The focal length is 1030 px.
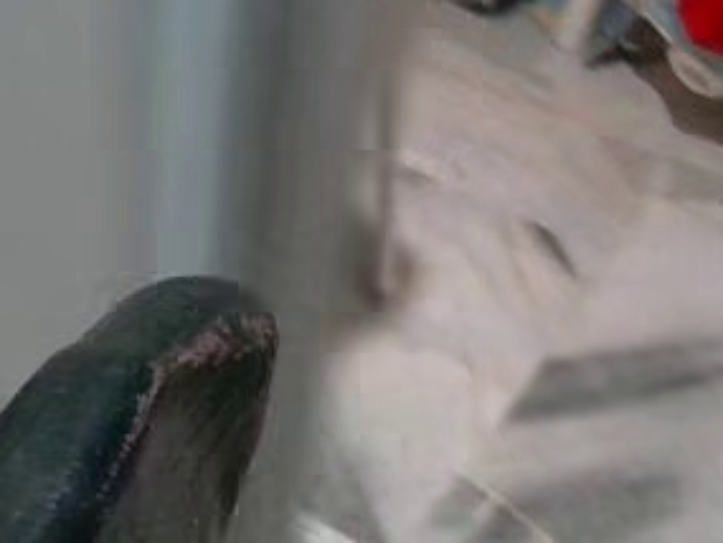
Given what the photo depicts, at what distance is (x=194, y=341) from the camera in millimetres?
83

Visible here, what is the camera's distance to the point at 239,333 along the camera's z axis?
93 mm

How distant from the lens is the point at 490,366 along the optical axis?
3.921ft

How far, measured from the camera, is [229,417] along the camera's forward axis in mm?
91

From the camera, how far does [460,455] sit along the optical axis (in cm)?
109.1

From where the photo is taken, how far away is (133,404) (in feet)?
0.236

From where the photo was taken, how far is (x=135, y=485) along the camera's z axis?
7.0 centimetres

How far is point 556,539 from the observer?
1034 mm

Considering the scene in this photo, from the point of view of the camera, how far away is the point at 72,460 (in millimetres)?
67
